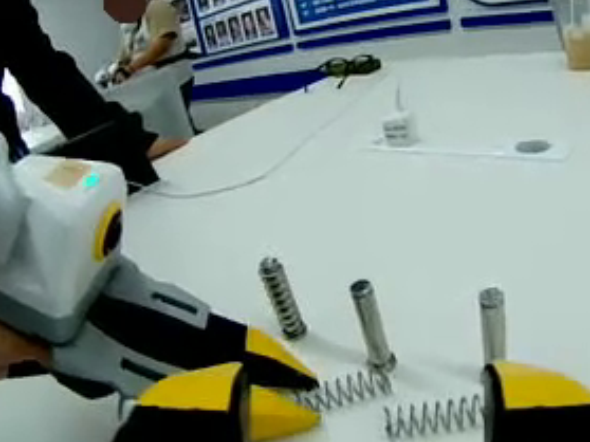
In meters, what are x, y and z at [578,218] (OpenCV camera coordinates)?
(0.219, 0.004, 0.297)

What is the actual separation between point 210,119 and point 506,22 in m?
3.063

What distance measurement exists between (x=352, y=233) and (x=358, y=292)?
0.575 ft

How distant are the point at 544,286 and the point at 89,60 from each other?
5.042 m

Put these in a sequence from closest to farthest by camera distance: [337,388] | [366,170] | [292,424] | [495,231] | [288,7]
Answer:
[292,424] → [337,388] → [495,231] → [366,170] → [288,7]

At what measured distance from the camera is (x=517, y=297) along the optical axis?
0.828 feet

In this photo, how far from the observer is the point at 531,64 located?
79.4 cm

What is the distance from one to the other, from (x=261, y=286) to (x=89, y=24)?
16.252 ft

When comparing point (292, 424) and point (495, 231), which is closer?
point (292, 424)

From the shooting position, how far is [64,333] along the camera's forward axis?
168 millimetres

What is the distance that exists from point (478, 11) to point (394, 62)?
1209 mm

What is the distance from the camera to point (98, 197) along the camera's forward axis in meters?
0.171

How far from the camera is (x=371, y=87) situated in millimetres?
913

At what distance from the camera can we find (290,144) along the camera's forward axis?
0.682 m

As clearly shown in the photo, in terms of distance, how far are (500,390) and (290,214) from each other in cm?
37.6

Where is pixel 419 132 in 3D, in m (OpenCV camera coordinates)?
(0.169, -0.120, 0.581)

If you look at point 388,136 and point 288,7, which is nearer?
point 388,136

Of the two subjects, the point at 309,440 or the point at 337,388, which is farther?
the point at 337,388

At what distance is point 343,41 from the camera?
2674 mm

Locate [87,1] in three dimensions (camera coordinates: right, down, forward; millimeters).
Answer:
(-2402, -2287, 4112)

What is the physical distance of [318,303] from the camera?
0.313 m

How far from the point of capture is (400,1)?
222.8 centimetres

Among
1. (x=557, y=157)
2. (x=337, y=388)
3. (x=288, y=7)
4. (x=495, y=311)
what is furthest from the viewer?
(x=288, y=7)
